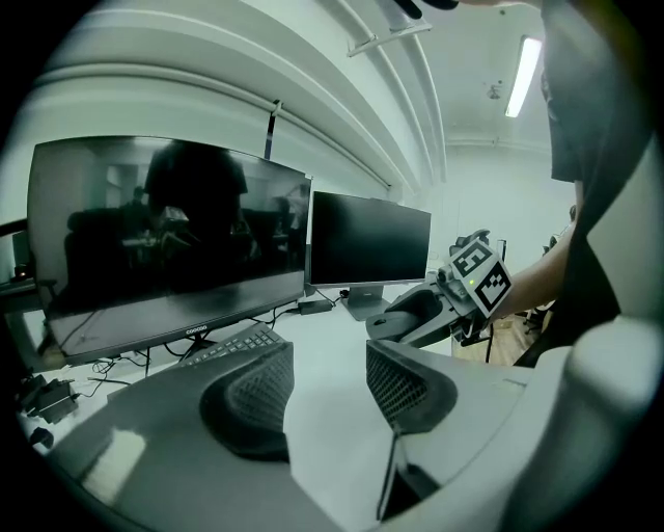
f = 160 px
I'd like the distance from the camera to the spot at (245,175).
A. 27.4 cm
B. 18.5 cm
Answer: A
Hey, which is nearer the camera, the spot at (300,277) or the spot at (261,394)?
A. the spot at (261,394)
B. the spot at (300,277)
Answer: A
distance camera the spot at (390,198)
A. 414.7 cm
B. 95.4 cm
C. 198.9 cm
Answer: C
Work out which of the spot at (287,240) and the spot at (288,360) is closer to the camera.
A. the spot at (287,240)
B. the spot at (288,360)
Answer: B
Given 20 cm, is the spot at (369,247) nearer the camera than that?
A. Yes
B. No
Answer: B
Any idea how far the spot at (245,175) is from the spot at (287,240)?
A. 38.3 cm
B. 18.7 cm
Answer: B
